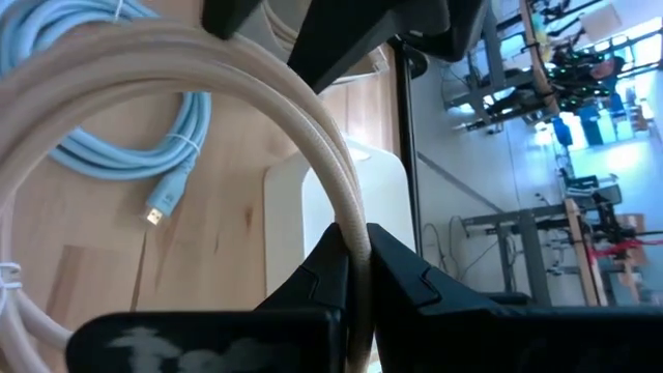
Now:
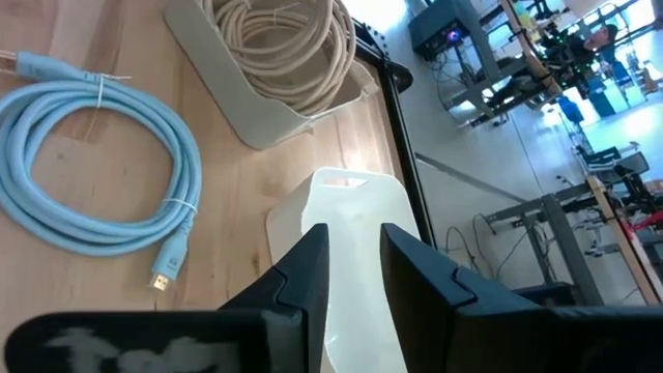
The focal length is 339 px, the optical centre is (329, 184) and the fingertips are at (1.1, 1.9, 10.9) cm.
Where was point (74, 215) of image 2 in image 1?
[77, 130]
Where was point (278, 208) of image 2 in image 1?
[278, 167]
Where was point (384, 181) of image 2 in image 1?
[387, 160]
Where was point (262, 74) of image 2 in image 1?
[286, 25]
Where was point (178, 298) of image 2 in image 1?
[169, 235]
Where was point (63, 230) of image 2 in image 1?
[63, 144]
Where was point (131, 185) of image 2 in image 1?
[136, 113]
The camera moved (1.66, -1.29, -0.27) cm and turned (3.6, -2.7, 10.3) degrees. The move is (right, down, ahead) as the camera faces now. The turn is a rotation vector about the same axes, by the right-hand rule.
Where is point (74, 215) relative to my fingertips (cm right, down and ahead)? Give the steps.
Match in image 1: (77, 130)
Lens distortion: small
Without the rotation = (77, 130) rotated by (-3.6, 2.7, -10.3) degrees = (98, 196)
Parallax in x = 98 - 74 = 24 px
Pixels from centre = 98 - 329 = -231 px
Depth = (focal length × move right - pixels from centre × move ahead) / parallax = (339 × 1.66 - (-231) × (-0.27)) / 24 = (562.74 - 62.37) / 24 = 500.37 / 24 = 20.8 cm
Right of the camera ≈ -15.8 cm
Down from the camera ≈ 2.0 cm
From the fingertips = (right, down, depth) - fingertips = (-15.8, 2.0, 20.8) - (1.1, 1.9, 10.9) = (-16.9, 0.1, 9.9) cm
If I closed now, would that point be between the fingertips? no
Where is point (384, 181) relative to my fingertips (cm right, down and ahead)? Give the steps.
Match in image 1: (387, 160)
Lens distortion: small
Without the rotation = (387, 160) rotated by (-3.6, 2.7, -10.3) degrees = (400, 170)
Parallax in x = 400 - 384 = 16 px
Pixels from centre = 400 - 329 = 71 px
Depth = (focal length × move right - pixels from centre × move ahead) / parallax = (339 × 1.66 - 71 × (-0.27)) / 16 = (562.74 - (-19.17)) / 16 = 581.91 / 16 = 36.4 cm
Right of the camera = (x - centre x) × depth / focal length = (384 - 329) × 36.4 / 339 = 5.9 cm
Down from the camera = (y - centre y) × depth / focal length = (181 - 184) × 36.4 / 339 = -0.3 cm
From the fingertips = (right, down, depth) - fingertips = (5.9, -0.3, 36.4) - (1.1, 1.9, 10.9) = (4.8, -2.2, 25.5) cm
If I closed now, would that point be between the fingertips? no
